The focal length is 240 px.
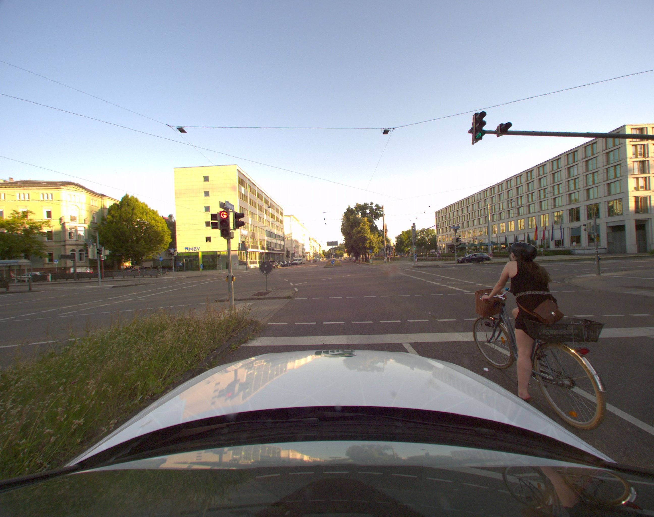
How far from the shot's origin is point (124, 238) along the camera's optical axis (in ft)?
144

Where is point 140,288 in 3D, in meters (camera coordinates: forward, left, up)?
(18.21, 14.24, -2.28)

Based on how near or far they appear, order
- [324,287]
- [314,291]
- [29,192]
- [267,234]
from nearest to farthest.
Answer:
[314,291] < [324,287] < [29,192] < [267,234]

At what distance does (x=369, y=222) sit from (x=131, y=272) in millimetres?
50305

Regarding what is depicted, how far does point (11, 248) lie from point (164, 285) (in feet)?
136

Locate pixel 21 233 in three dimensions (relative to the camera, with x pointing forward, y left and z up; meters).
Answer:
(42.75, 54.24, 4.01)

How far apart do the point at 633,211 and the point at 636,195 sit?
2887 mm

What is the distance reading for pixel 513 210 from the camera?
7250 centimetres

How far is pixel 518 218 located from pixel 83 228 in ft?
339

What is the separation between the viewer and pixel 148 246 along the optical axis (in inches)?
1916

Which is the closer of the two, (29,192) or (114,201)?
(29,192)

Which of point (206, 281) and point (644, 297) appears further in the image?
point (206, 281)

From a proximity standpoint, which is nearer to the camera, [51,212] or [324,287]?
[324,287]

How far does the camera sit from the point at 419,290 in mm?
11180

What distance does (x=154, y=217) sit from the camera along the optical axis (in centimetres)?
4939

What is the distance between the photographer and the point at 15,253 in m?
37.3

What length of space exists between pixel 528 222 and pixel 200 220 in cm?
8344

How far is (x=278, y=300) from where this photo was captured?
30.9 feet

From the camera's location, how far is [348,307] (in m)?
7.80

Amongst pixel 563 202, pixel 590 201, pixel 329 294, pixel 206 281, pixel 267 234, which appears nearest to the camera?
pixel 329 294

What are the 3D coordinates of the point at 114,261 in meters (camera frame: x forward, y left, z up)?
(52.23, 46.32, -0.96)

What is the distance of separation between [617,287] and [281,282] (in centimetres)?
1719

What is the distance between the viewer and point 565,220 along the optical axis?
184 feet
